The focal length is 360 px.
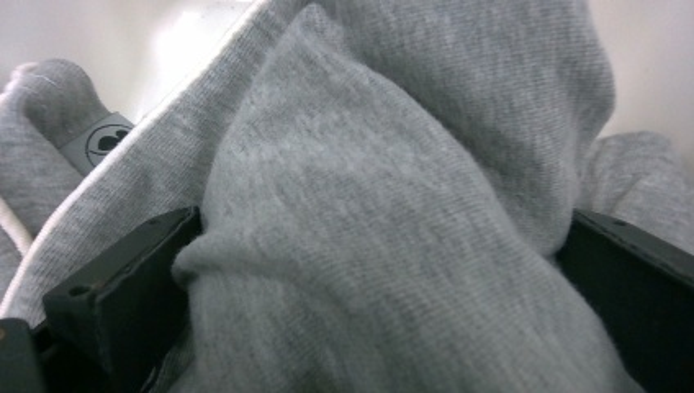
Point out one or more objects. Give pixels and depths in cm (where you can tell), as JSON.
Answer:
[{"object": "round dark logo", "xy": [103, 141]}, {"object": "white bin", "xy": [647, 56], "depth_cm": 15.1}]

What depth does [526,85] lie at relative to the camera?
0.222ft

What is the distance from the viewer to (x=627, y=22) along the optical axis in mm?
156

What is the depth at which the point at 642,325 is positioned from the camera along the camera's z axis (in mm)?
64

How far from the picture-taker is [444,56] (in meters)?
0.07

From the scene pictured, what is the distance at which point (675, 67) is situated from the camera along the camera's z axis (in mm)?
149

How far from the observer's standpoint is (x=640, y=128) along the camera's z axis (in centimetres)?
14.1

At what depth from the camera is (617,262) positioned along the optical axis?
0.224 feet
